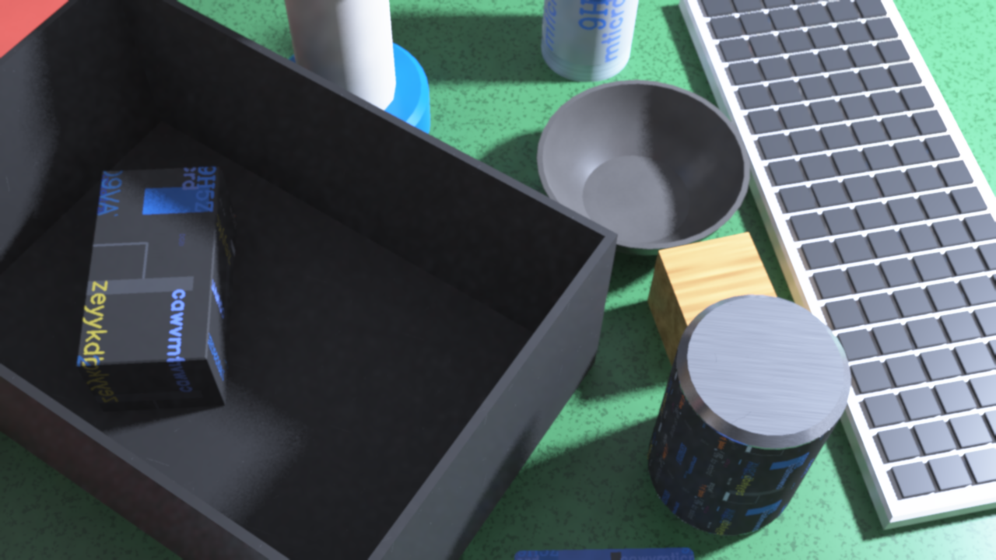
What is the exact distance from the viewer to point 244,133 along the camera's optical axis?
65.5 cm

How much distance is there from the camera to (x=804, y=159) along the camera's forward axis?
2.235 feet

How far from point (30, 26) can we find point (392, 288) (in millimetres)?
301

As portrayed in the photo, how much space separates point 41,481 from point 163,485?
16.1cm

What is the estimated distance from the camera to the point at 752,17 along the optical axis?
0.740m

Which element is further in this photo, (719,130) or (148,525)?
(719,130)

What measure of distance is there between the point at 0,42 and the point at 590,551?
1.562 ft

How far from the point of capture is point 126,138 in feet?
2.248

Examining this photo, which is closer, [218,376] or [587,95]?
[218,376]

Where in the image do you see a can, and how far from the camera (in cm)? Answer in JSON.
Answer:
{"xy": [745, 412], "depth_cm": 49.2}

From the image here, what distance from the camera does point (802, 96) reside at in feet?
2.331

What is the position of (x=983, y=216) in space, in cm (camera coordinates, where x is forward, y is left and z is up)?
(66.2, -26.9, 3.5)

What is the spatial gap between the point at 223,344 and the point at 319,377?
5.1cm

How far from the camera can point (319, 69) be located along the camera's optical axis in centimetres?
63.1

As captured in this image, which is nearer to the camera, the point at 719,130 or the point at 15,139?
the point at 15,139

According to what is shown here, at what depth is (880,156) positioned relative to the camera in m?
0.683

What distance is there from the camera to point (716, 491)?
53.5 centimetres

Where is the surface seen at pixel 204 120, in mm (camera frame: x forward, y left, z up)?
(673, 166, 90)
